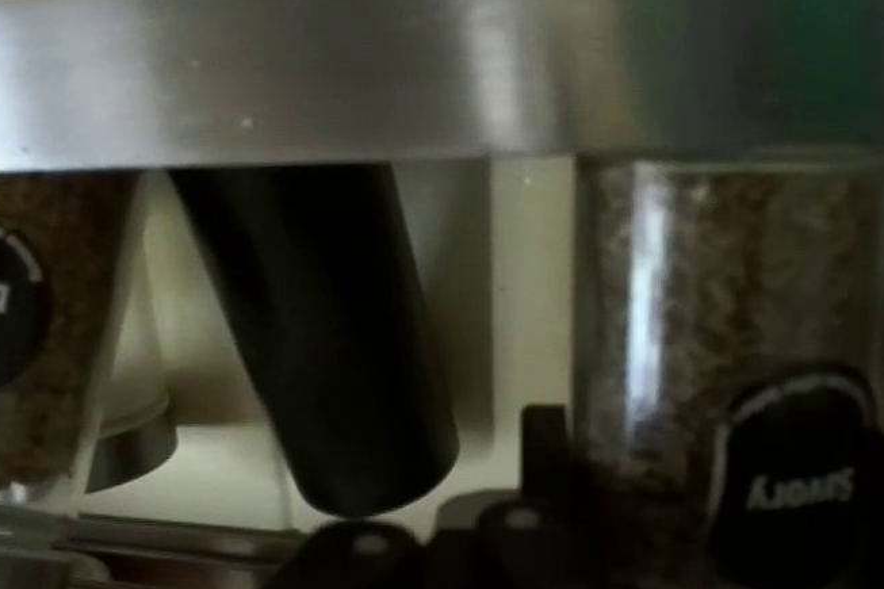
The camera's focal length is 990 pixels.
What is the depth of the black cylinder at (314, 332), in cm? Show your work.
Actual size: about 3.8 cm
Opposite edges: (238, 352), (426, 304)
Size in the image = sqrt((426 - 238)^2 + (352 - 304)^2) = 194 px
Depth = focal length * actual size / size in the image = 990 * 3.8 / 194 = 19.4 cm
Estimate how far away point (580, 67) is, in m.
0.117
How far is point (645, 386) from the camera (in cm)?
13.6
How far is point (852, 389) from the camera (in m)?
0.137
